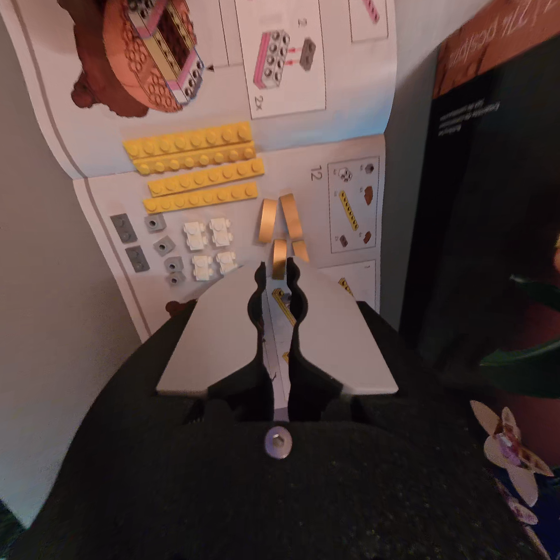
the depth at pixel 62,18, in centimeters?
11
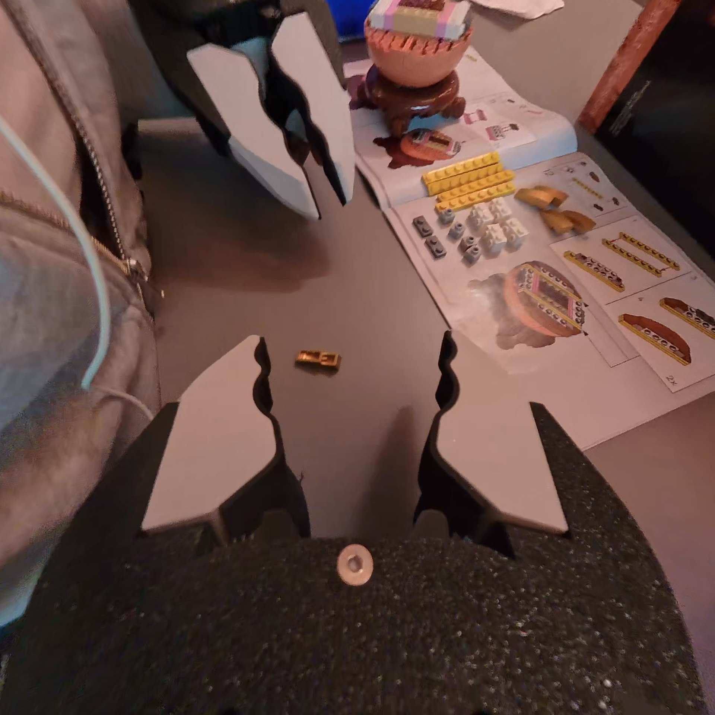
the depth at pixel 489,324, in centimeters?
19
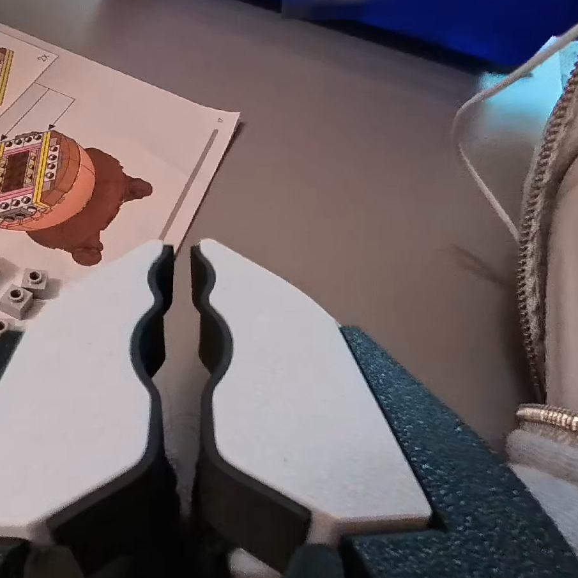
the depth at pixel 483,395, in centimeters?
22
